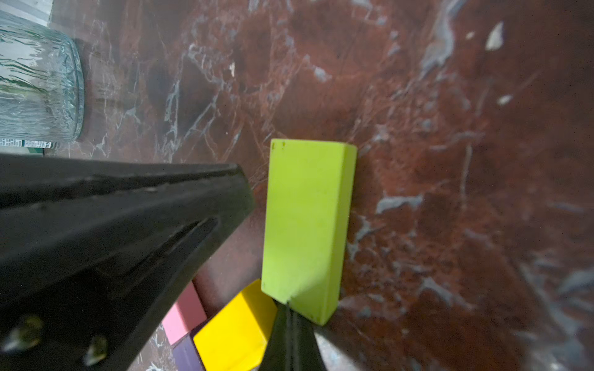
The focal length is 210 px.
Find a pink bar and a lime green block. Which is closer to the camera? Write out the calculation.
Pink bar: at (186, 316), depth ≈ 13.2 cm
Lime green block: at (312, 168), depth ≈ 7.2 cm
Depths: 7.2 < 13.2
Answer: lime green block
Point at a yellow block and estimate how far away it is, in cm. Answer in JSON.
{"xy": [232, 340], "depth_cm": 10.6}
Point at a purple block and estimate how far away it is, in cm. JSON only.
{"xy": [184, 356], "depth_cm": 13.2}
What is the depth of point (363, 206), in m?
0.078
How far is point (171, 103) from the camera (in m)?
0.144
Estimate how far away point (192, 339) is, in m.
0.127
